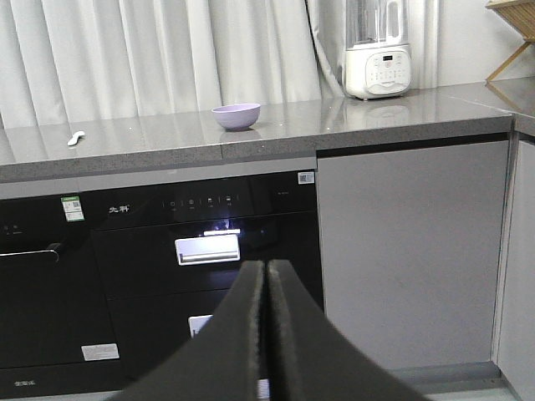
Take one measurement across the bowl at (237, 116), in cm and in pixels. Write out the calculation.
Actual span ~ 11.3 cm
Edge pixels: (216, 119), (258, 114)
Span in pixels = sqrt((258 - 216)**2 + (119 - 114)**2) = 42 px
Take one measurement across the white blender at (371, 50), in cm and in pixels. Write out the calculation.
Actual span ~ 20.1 cm
Edge pixels: (346, 50), (409, 50)
Span in pixels = 409 - 346 = 63 px
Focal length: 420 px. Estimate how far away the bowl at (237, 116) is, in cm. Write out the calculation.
Depth = focal length * actual span / span in pixels = 420 * 11.3 / 42 = 113.0 cm
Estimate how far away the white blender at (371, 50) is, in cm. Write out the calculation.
Depth = focal length * actual span / span in pixels = 420 * 20.1 / 63 = 134.0 cm
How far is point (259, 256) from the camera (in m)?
1.108
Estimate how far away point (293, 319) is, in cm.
8.5
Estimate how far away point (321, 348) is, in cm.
7.5
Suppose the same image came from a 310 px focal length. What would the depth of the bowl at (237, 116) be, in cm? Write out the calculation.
Depth = focal length * actual span / span in pixels = 310 * 11.3 / 42 = 83.4 cm
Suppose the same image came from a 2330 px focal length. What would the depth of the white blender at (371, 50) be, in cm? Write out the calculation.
Depth = focal length * actual span / span in pixels = 2330 * 20.1 / 63 = 743.4 cm
